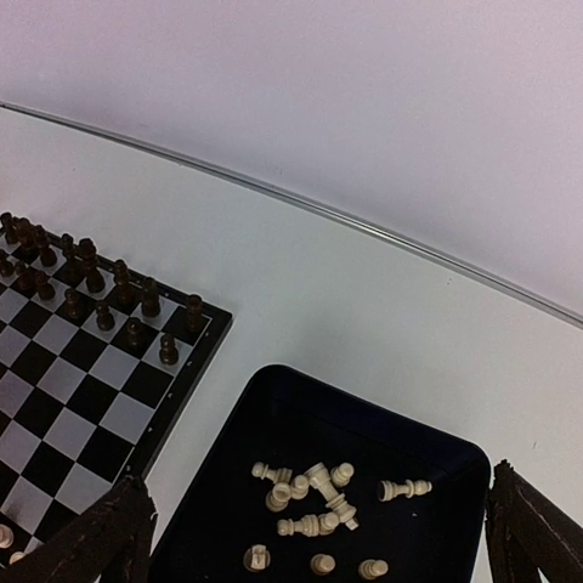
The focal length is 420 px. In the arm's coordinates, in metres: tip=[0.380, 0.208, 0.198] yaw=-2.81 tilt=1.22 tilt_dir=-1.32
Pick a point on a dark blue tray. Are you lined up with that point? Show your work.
Dark blue tray: at (294, 422)
Where the gripper would land if lowered straight down: (259, 564)
Offset right in the picture ~ 0.025 m
Offset up in the picture ~ 0.116 m
Picture right, in the arm's axes = (cos(yaw), sin(yaw)) = (cos(-2.81), sin(-2.81)) = (-0.946, -0.326)
Picture up, in the arm's axes = (-sin(yaw), cos(yaw)) = (0.326, -0.946)
Move = offset right * picture right + offset up * picture up = 0.025 * (-0.946, -0.326) + 0.116 * (0.326, -0.946) = (0.014, -0.118) m
Goal = tip + move = (0.380, 0.208) + (0.014, -0.118) = (0.394, 0.090) m
Length of the move = sqrt(0.014**2 + (-0.118)**2) = 0.119 m
Lined up (within 0.02 m)? 0.119 >= 0.02, so no
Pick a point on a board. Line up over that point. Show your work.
Board: at (56, 409)
Where the gripper would land if lowered straight down: (259, 564)
Offset right in the picture ~ -0.158 m
Offset up in the picture ~ 0.089 m
Picture right, in the arm's axes = (cos(yaw), sin(yaw)) = (cos(-2.81), sin(-2.81)) = (-0.946, -0.326)
Picture up, in the arm's axes = (-sin(yaw), cos(yaw)) = (0.326, -0.946)
Move = offset right * picture right + offset up * picture up = -0.158 * (-0.946, -0.326) + 0.089 * (0.326, -0.946) = (0.178, -0.033) m
Goal = tip + move = (0.380, 0.208) + (0.178, -0.033) = (0.558, 0.175) m
Length of the move = sqrt(0.178**2 + (-0.033)**2) = 0.181 m
Lined up before moving (within 0.02 m)? 0.181 >= 0.02, so no
